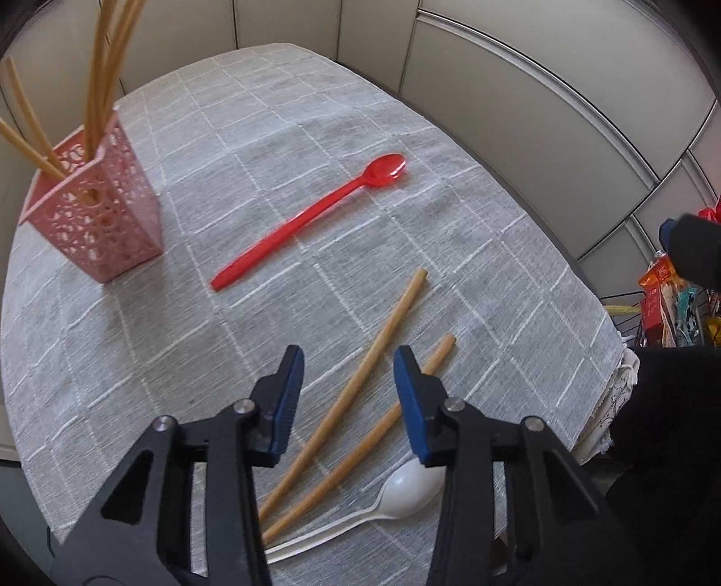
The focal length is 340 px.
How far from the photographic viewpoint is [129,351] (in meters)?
0.14

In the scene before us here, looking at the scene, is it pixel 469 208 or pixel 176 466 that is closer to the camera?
pixel 176 466

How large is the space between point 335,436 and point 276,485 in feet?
0.15

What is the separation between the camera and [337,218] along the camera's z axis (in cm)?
20.4

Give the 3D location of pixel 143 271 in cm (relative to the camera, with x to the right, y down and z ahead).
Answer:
(-15.4, -0.9, 17.0)

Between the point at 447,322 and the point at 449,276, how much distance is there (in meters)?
0.04

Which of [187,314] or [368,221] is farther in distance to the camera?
[368,221]

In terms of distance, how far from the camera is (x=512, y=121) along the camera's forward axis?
48.5 centimetres

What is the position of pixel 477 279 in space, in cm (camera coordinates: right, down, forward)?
(9.7, -0.3, 19.4)

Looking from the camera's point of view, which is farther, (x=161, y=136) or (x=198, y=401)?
(x=161, y=136)

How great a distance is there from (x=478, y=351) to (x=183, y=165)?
0.990 ft

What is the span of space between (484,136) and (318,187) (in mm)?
604

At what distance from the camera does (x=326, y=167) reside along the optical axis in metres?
0.23

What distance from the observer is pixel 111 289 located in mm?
160

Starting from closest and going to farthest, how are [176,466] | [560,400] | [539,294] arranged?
[176,466]
[560,400]
[539,294]

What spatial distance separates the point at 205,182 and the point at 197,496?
9.50 inches

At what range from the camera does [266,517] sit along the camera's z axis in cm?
11.4

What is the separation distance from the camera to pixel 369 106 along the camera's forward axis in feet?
0.92

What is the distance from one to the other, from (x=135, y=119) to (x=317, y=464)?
474 millimetres

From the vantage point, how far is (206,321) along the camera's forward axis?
0.16 m

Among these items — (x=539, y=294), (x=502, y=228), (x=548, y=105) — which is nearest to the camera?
(x=539, y=294)

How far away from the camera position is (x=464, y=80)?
0.52m

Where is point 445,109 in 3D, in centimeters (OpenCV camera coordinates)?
(27.2, -48.6, 63.5)
